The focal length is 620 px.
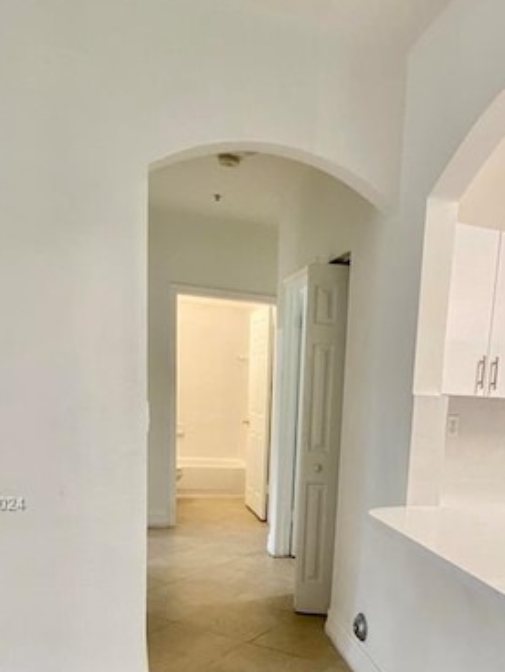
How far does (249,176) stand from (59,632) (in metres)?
3.31

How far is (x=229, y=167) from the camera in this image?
15.2 ft

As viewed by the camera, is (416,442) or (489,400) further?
(489,400)

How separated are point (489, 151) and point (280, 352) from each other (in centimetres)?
289

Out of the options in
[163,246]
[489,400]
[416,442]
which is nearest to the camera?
[416,442]

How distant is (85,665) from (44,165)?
6.48 ft

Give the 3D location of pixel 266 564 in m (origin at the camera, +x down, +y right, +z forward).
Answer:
(1.87, 0.10, 4.88)

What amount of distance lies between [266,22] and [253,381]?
452 centimetres

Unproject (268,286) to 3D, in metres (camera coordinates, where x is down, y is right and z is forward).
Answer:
(-0.39, 0.21, 6.40)

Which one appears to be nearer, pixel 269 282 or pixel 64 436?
pixel 64 436

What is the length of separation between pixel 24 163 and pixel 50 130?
0.50 ft

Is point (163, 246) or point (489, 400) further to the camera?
point (163, 246)

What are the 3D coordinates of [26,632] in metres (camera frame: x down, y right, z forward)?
(1.23, -0.93, 2.56)

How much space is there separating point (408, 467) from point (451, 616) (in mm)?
653

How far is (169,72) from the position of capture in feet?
9.25

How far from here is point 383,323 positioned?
9.71 feet

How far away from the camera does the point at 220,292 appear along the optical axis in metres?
6.31

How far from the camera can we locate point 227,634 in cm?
340

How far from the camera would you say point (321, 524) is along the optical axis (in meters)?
3.81

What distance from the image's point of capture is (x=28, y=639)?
8.41ft

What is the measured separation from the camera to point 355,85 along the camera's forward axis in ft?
9.61

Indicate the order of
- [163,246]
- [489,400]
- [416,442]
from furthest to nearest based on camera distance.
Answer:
[163,246] > [489,400] > [416,442]

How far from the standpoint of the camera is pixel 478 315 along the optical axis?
266 centimetres
